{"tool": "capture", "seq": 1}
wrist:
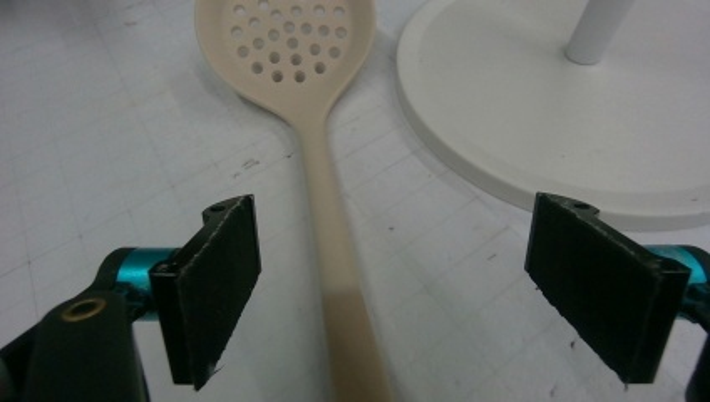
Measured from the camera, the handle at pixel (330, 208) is 0.170 meters away.
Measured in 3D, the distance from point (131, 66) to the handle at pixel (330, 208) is 0.190 meters.
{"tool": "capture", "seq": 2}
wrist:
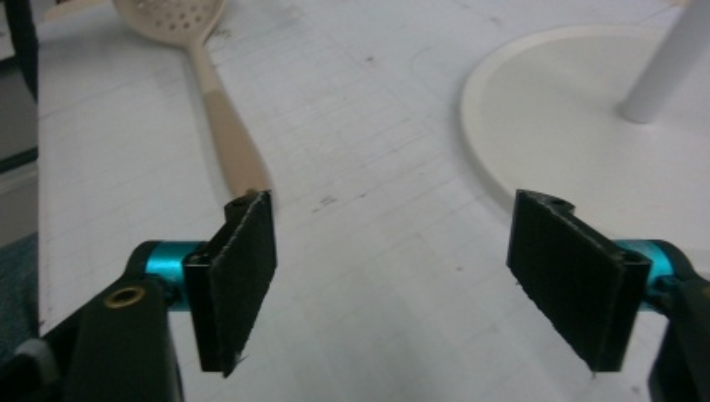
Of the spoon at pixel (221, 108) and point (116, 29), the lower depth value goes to the spoon at pixel (221, 108).
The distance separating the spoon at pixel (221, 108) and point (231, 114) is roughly 0.011 meters.
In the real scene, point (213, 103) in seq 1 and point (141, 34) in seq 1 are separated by 0.110 meters, point to point.
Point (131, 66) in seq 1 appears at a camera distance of 0.250 meters.
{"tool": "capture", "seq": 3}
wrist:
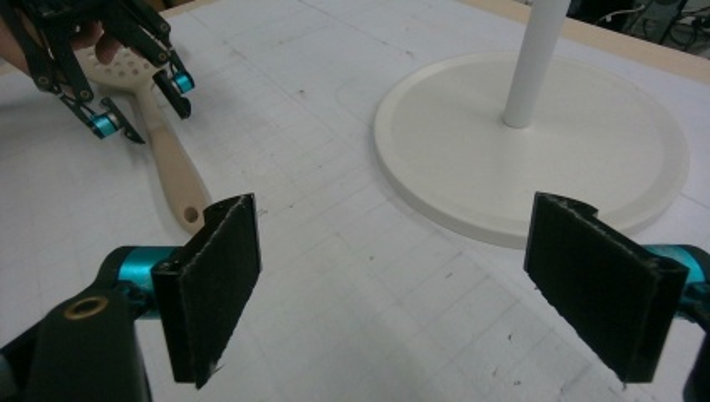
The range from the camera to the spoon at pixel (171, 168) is 0.263 meters.
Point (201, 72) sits 0.383 meters from the camera.
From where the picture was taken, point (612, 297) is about 0.073 meters away.
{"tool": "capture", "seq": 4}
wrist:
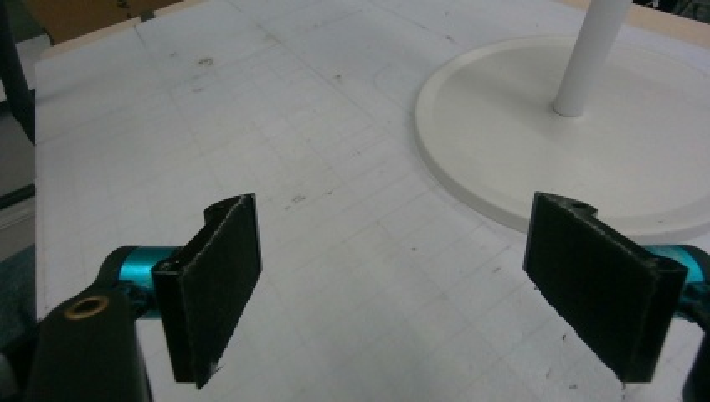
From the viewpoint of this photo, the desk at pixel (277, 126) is 0.294 meters away.
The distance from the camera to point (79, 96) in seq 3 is 0.244 meters.
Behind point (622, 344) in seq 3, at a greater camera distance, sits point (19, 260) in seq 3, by 0.167 meters.
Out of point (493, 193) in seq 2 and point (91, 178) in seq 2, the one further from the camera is point (91, 178) in seq 2.
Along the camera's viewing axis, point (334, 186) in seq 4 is 0.242 meters out.
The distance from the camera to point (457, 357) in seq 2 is 0.157 meters.
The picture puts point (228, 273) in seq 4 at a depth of 0.083 meters.
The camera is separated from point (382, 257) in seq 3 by 0.211 meters.
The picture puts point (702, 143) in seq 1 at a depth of 0.163 meters.
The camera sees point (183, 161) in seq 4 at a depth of 0.280 meters.
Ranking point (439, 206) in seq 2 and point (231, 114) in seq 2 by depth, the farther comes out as point (231, 114) in seq 2.
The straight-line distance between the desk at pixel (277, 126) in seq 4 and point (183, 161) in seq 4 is 0.077 meters.
